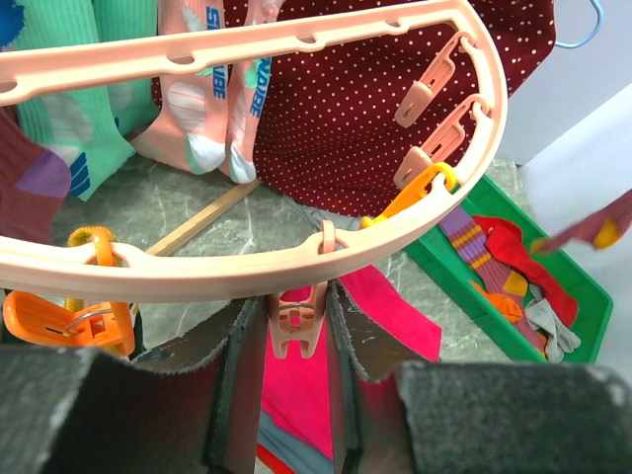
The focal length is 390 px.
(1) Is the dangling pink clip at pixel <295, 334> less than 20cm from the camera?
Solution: yes
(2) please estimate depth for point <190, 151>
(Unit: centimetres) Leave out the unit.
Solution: 46.8
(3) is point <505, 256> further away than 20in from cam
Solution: yes
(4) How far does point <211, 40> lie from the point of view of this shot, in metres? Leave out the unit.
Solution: 0.160
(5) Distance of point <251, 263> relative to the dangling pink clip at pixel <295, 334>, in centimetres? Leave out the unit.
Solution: 6.0
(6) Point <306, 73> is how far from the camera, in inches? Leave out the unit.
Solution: 16.9
